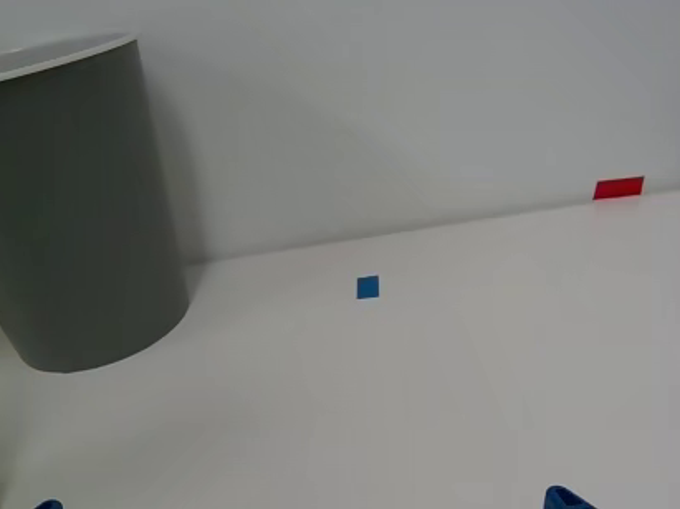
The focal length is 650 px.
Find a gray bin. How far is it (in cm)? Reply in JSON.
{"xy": [75, 207], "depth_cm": 46.1}
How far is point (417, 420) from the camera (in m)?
0.405
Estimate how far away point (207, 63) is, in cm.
56.9
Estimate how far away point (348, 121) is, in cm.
59.3
